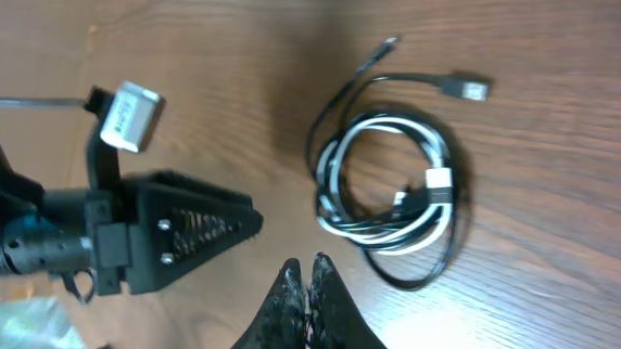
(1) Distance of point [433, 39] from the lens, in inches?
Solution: 11.1 inches
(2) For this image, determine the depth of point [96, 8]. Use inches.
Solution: 31.2 inches
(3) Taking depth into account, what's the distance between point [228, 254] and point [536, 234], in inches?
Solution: 12.6 inches
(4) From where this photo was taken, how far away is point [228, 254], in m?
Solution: 0.429 metres
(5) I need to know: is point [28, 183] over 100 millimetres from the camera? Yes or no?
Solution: yes
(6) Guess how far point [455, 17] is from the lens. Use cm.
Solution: 27.3 centimetres
